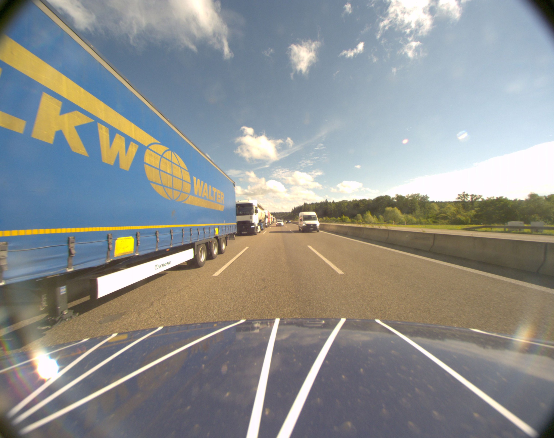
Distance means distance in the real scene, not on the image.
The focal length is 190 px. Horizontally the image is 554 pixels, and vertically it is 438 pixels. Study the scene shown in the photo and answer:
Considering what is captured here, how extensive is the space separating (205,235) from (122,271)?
3.65 metres

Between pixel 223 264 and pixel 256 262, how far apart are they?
128 cm

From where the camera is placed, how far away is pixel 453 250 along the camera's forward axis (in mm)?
7474

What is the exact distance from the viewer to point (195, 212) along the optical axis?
6147mm

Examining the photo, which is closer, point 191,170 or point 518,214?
point 191,170

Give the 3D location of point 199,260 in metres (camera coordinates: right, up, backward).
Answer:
(-2.70, -1.34, -6.70)

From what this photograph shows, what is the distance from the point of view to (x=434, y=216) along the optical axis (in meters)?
64.5

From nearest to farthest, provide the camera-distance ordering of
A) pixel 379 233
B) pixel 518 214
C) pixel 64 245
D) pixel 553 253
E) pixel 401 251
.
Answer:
pixel 64 245 < pixel 553 253 < pixel 401 251 < pixel 379 233 < pixel 518 214

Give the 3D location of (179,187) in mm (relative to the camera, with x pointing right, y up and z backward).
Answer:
(-2568, 868, -5046)

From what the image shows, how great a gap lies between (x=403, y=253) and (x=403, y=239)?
2.25m

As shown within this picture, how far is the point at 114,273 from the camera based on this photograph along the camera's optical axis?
3.31 metres

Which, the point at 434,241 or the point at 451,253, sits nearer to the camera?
the point at 451,253

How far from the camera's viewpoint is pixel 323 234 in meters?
20.1

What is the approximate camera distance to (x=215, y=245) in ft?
27.3

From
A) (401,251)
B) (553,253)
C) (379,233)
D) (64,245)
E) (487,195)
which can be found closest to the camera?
(64,245)

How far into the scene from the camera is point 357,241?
13568 millimetres

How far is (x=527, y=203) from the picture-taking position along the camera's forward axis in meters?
50.8

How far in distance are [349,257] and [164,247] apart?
22.2 ft

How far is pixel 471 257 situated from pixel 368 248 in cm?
405

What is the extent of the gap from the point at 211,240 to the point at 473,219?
7044 centimetres

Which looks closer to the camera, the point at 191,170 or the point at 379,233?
the point at 191,170

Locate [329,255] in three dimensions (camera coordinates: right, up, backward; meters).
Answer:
(2.35, -1.53, -8.85)

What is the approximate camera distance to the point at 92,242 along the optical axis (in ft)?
8.90
